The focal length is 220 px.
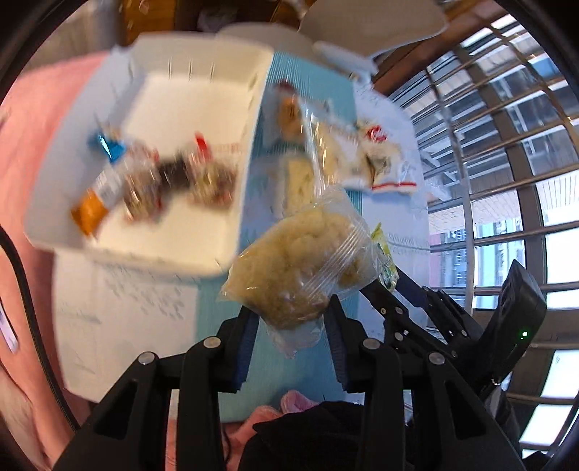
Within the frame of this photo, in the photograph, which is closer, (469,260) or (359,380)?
(359,380)

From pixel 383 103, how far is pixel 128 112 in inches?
21.20

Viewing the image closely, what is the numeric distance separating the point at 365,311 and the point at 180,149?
14.35 inches

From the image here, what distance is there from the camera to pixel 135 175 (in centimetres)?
20.9

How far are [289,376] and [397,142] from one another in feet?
1.650

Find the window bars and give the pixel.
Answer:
(506, 145)

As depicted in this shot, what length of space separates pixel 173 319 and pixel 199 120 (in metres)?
0.271

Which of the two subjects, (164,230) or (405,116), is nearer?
(164,230)

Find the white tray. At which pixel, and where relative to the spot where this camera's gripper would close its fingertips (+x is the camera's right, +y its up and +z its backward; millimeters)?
[144, 250], offset (-172, 29, -97)

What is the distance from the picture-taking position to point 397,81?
66.3 centimetres

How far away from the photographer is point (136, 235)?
8.87 inches

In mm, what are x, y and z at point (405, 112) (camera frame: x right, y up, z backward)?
(316, 360, -461)

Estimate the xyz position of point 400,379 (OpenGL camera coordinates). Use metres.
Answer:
(0.036, -0.042, -0.055)

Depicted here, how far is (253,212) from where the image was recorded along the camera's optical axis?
0.283 m

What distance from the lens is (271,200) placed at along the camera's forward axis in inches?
11.58

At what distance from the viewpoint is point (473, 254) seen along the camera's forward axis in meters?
0.396

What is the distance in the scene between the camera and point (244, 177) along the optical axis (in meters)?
0.192

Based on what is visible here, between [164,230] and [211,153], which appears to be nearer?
[164,230]

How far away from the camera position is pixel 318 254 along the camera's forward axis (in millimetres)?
91

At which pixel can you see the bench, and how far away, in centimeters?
(152, 308), 22.4 centimeters
